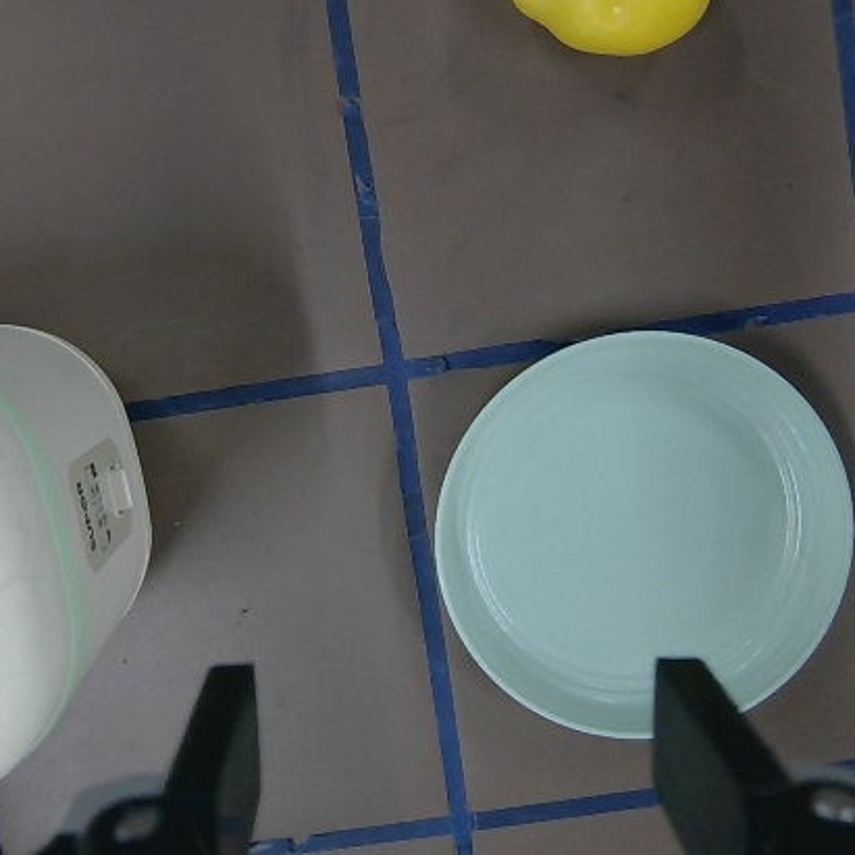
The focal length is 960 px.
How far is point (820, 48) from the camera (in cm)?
46.5
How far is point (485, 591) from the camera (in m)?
0.48
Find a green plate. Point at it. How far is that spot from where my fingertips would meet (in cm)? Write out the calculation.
Where the fingertips would meet: at (453, 710), depth ≈ 16.0 cm
Green plate: at (648, 502), depth ≈ 48.2 cm
Forward = object depth - fingertip depth = 48.2 - 16.0 = 32.2 cm
Right of the fingertips ≈ 11.9 cm
Down from the fingertips ≈ 1.7 cm
Total distance = √(forward² + right² + down²) = √(32.2² + 11.9² + 1.7²) = 34.4 cm
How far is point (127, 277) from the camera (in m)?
0.48
